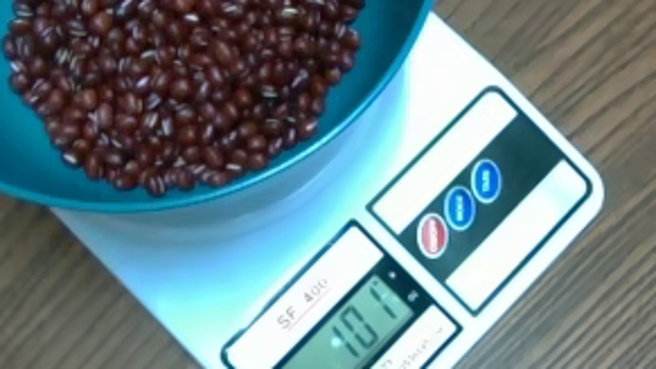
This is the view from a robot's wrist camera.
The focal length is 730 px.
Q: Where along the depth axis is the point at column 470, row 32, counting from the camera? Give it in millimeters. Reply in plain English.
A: Measured from the camera, the point at column 470, row 32 is 306 mm away.
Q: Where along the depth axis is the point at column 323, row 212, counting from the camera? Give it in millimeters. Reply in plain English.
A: Measured from the camera, the point at column 323, row 212 is 262 mm away.
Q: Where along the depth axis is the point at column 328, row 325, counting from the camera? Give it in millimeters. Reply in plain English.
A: Measured from the camera, the point at column 328, row 325 is 254 mm away.
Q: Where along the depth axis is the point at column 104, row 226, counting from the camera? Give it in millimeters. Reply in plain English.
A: Measured from the camera, the point at column 104, row 226 is 261 mm away.
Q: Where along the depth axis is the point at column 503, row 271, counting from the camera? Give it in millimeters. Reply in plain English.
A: Measured from the camera, the point at column 503, row 271 is 263 mm away.
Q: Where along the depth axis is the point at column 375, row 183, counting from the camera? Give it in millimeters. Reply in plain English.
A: Measured from the camera, the point at column 375, row 183 is 265 mm away.
